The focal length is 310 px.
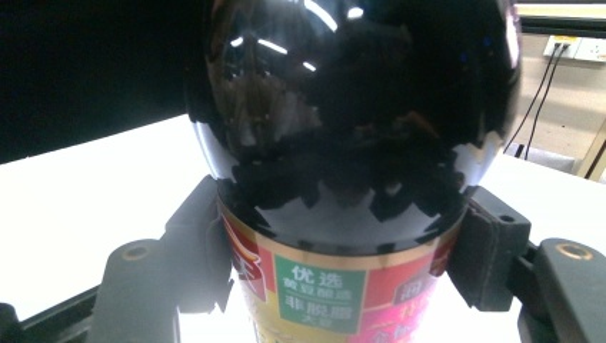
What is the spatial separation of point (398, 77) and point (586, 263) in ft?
0.186

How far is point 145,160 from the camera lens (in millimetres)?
350

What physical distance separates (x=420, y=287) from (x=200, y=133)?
0.062 metres

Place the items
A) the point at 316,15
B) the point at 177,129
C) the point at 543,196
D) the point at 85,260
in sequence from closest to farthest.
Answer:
1. the point at 316,15
2. the point at 85,260
3. the point at 543,196
4. the point at 177,129

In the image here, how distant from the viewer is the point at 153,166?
0.339 metres

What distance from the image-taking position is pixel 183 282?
7.7cm

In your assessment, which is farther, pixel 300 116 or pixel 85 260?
pixel 85 260

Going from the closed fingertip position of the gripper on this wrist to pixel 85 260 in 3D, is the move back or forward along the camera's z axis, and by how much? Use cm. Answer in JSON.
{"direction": "forward", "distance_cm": 11.3}

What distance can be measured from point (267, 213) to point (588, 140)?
4.709 ft

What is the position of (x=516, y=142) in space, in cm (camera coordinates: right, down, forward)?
(81.9, -11.1, 118.0)

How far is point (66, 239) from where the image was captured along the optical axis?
0.245 m

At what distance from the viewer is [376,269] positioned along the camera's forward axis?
0.066 metres

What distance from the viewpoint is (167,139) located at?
0.396m

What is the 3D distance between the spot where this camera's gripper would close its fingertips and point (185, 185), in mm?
230

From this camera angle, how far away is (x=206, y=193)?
9.3 cm

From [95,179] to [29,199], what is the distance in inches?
2.17

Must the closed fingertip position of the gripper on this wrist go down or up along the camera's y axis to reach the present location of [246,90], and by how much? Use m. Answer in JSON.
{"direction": "up", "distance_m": 0.020}

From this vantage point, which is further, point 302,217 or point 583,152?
point 583,152

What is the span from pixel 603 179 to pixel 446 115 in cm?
148.0

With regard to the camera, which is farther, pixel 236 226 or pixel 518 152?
pixel 518 152

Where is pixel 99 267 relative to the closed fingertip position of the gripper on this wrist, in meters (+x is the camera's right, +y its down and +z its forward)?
(-0.153, 0.062, 0.107)

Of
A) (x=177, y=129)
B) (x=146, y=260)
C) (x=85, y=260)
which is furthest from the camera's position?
(x=177, y=129)

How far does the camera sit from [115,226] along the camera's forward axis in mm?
256

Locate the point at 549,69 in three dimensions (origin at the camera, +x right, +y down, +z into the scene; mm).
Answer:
(828, -341, 1033)

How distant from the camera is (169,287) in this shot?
59 millimetres

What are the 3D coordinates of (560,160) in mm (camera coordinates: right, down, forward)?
(963, -38, 1148)

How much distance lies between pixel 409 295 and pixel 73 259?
0.821ft
